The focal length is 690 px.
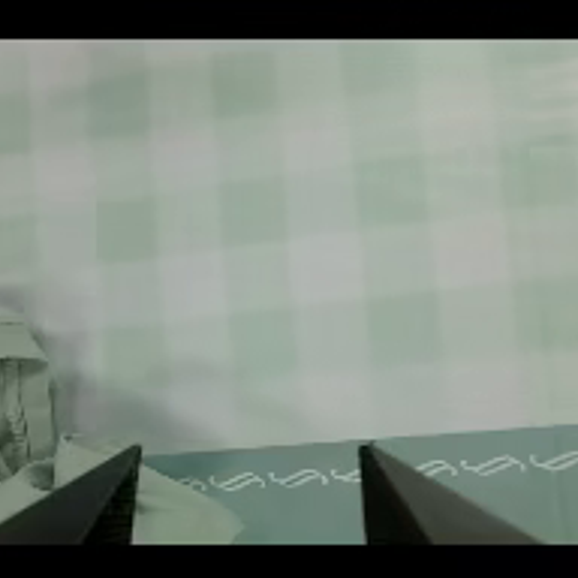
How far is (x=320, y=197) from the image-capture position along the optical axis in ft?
1.34

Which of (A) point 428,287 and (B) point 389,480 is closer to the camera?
(B) point 389,480

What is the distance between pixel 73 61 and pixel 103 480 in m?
0.35

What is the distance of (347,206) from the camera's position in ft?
1.34

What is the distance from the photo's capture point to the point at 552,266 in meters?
0.39

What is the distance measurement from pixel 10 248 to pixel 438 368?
0.27 metres

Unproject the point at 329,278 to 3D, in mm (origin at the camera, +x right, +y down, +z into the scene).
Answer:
(23, -6, 402)

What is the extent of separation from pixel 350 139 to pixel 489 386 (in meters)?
0.16

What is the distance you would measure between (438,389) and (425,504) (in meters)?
0.24

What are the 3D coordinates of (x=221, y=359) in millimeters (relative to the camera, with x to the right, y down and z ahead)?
(-40, 41, 399)

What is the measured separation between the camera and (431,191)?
1.326 ft

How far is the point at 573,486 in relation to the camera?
0.37 m

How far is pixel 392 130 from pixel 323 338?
0.418 feet

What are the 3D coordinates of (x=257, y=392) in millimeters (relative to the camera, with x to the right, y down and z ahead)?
(-18, 60, 395)

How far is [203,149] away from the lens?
42.1cm

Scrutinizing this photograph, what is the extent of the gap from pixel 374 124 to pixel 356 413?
0.17 m

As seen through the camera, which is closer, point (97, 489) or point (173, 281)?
point (97, 489)

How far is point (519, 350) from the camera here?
0.39 meters

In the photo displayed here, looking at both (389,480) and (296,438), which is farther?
(296,438)

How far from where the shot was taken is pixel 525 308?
0.39 meters

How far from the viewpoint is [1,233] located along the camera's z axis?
1.400 ft
